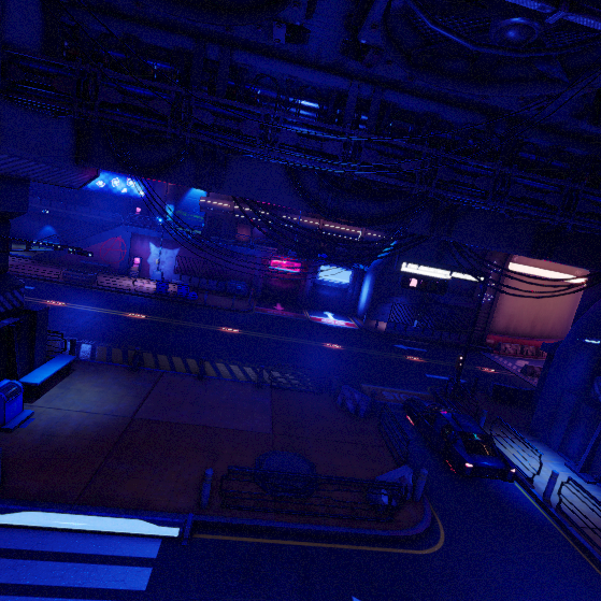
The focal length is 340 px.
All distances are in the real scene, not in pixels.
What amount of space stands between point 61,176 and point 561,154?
19.4 meters

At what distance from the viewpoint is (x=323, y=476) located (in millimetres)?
9405

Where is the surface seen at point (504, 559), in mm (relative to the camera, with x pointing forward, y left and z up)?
(9712, -5680, -7191)

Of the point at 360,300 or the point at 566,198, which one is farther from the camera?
the point at 360,300

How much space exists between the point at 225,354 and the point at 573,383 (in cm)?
1723

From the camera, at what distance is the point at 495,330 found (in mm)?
34081

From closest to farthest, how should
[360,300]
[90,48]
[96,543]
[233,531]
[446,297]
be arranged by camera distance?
[96,543]
[233,531]
[90,48]
[446,297]
[360,300]

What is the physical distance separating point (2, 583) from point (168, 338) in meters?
14.2

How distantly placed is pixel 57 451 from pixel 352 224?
12409mm

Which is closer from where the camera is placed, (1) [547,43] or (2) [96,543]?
(1) [547,43]

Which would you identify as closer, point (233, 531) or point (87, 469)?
point (233, 531)

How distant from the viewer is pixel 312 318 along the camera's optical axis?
3162 centimetres

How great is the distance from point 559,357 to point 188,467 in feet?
55.1

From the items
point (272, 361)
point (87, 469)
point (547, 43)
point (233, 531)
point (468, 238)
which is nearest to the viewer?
point (547, 43)

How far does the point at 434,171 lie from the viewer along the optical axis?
426 inches

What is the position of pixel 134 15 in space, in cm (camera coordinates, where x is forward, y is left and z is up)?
(992, 486, 837)

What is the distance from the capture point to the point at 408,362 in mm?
24656

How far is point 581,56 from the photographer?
678 cm

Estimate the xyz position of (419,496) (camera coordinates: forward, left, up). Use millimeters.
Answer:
(10899, -3737, -6112)

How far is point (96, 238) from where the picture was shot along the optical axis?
32.4m

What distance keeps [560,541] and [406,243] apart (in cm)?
1130

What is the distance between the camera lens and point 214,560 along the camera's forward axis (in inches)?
319

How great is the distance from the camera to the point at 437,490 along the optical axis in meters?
12.0
